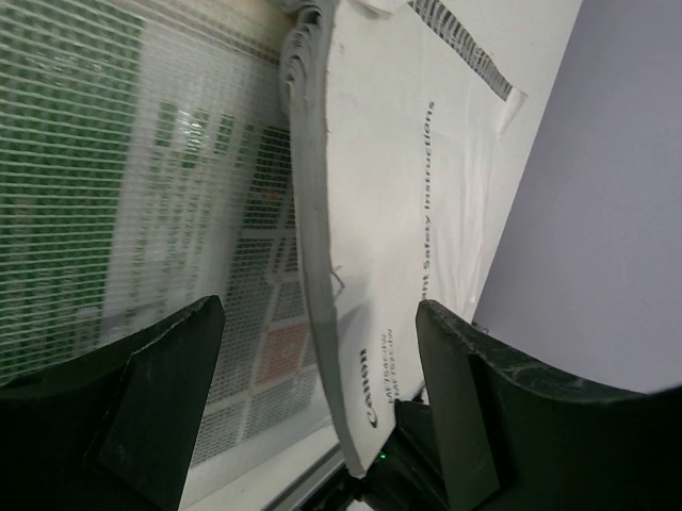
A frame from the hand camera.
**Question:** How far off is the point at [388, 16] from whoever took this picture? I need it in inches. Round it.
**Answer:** ~6 inches.

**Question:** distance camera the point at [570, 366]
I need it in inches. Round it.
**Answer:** ~22 inches.

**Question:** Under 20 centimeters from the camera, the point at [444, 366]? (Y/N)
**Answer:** Y.

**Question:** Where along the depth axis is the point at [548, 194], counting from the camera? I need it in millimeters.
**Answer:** ~514 millimeters.

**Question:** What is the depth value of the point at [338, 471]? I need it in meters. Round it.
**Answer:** ~0.39 meters.

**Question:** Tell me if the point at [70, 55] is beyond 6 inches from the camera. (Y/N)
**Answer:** N.

